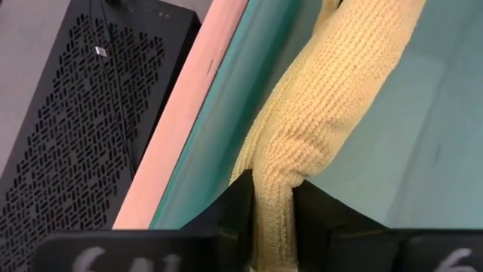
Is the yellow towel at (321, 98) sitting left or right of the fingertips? Hmm, right.
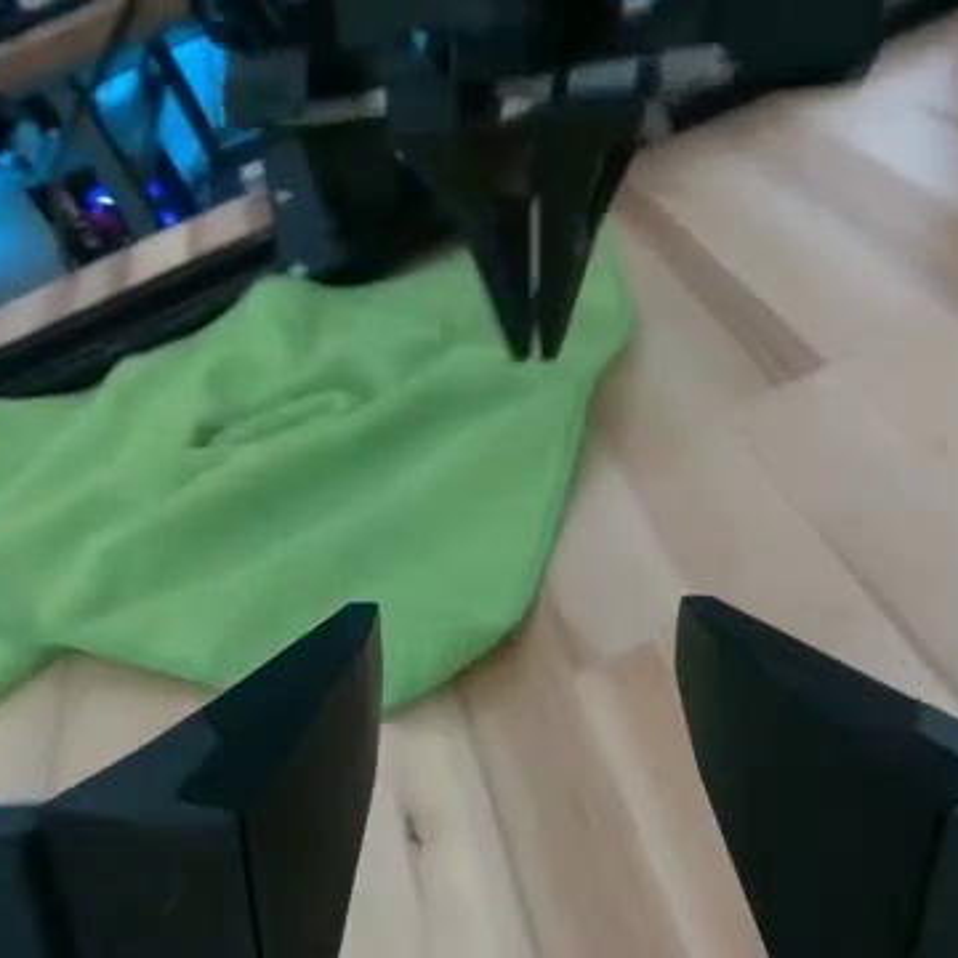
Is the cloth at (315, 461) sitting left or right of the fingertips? Hmm, left.
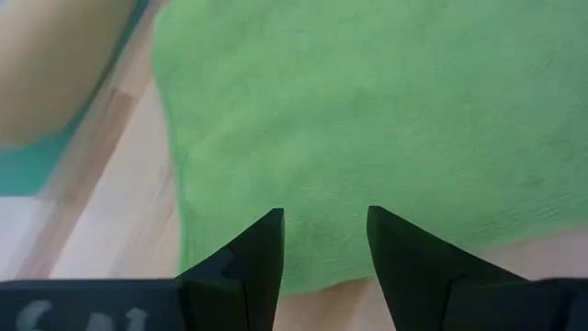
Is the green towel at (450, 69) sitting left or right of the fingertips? Hmm, right.
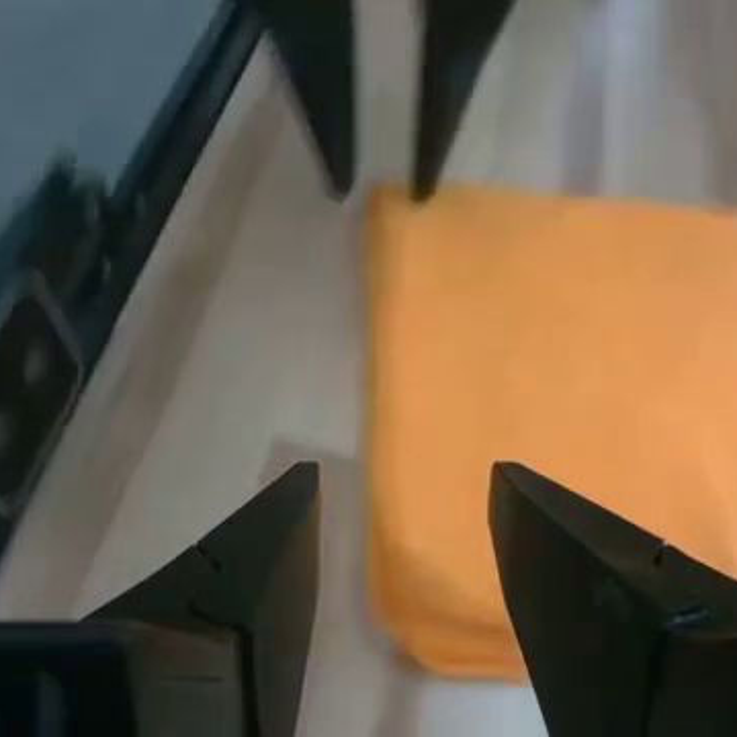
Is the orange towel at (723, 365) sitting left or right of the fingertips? Hmm, right.
